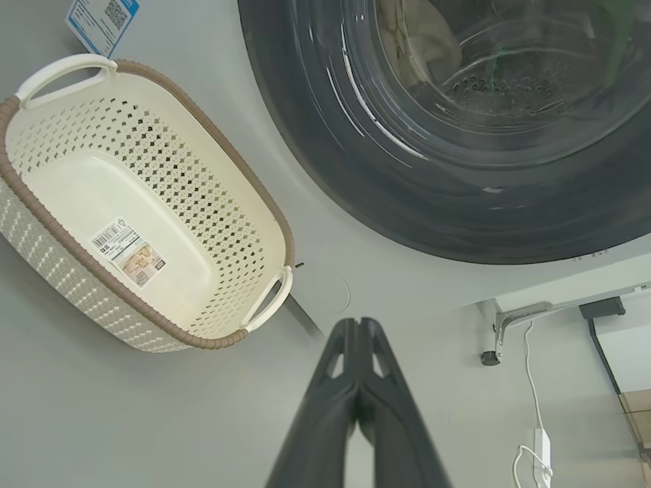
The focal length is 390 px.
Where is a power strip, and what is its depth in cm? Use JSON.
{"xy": [542, 458], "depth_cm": 145.4}
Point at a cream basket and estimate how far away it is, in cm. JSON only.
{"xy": [42, 153], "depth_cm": 41.6}
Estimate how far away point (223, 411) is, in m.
0.527
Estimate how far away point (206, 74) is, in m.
0.462
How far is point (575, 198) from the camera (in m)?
0.379
